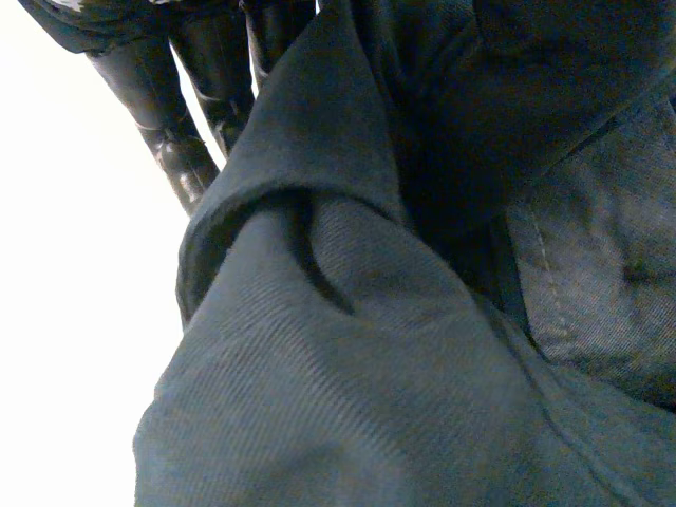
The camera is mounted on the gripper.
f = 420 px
Relative to the camera, point [102, 241] sits at a depth of 47.7 cm.
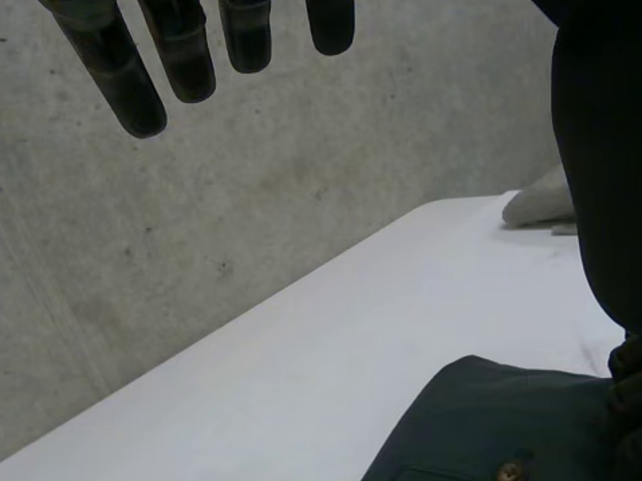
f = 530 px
Relative to the camera, point [363, 263] sits at a depth of 79.3 cm.
